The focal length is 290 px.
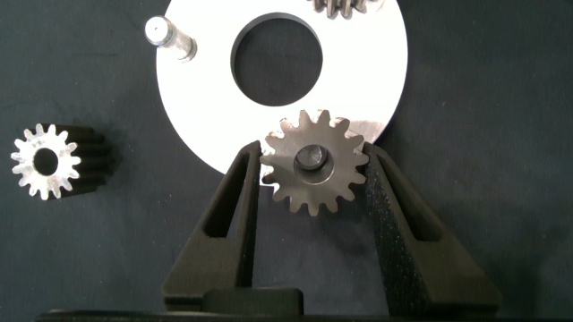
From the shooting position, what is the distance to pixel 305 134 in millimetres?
106

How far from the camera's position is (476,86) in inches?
6.12

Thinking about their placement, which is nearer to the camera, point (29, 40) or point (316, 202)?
point (316, 202)

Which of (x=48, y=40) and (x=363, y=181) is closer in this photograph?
(x=363, y=181)

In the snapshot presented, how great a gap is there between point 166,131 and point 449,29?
0.17 meters

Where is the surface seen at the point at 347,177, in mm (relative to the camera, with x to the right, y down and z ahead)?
(23, 6, 108)

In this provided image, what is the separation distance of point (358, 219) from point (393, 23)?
0.11 meters

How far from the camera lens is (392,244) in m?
0.09

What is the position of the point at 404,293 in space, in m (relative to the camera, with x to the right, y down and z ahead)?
(0.032, 0.036, 0.078)

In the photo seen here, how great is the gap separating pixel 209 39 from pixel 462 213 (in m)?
0.17

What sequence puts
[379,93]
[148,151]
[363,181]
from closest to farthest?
[363,181] → [379,93] → [148,151]

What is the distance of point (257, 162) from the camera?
0.10m

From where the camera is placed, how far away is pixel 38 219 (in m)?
0.19

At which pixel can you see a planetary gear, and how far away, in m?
(313,172), 0.117 m

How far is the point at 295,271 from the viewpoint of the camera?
0.17 m

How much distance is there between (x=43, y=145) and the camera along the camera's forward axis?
0.16m

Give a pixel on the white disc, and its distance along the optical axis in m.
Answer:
(198, 98), 0.164 m

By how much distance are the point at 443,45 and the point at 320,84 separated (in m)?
0.07

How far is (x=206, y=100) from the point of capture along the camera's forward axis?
0.536ft
